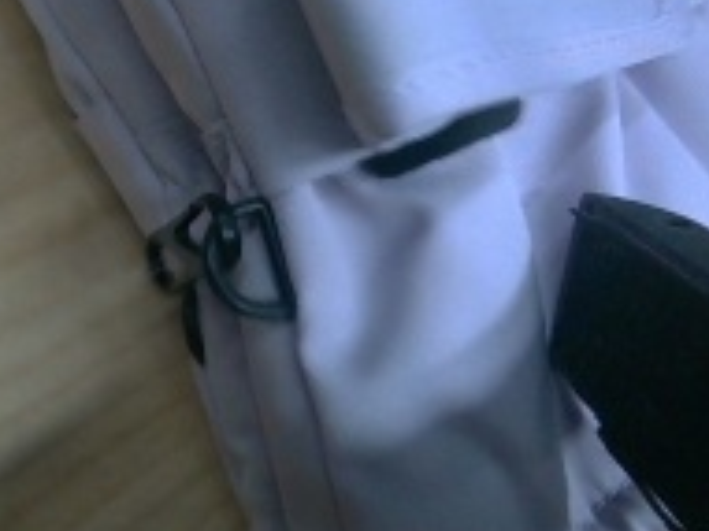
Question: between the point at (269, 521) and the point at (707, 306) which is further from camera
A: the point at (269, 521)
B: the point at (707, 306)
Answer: A

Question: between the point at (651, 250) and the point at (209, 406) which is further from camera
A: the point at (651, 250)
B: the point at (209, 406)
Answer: B

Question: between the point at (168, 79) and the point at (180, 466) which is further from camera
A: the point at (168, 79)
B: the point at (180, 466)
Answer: B

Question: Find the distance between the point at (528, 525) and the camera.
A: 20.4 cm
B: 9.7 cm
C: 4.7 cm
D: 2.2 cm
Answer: B

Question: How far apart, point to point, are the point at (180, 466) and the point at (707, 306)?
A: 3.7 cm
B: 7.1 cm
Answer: B

